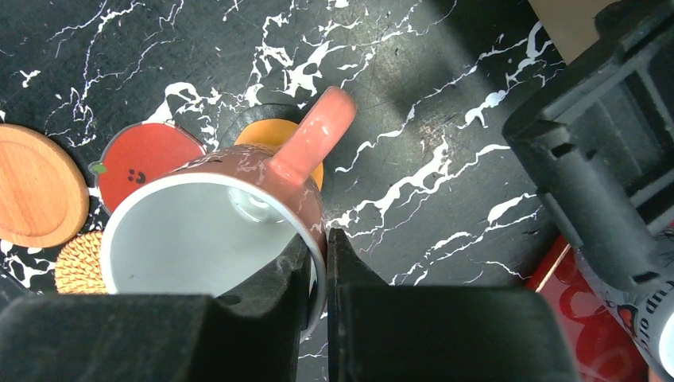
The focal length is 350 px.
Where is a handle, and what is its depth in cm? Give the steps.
Position in the image: (307, 147)
Opposite edges: (299, 125), (330, 150)
Apparent size = √((330 − 299)² + (150 − 125)²) = 40 px
True size ≈ 1.4 cm
Distance from the camera = focal length × true size ÷ apparent size = 350 × 1.4 ÷ 40 = 12.2 cm
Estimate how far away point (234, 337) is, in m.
0.042
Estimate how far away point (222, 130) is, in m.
0.226
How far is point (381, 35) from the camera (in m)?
0.204
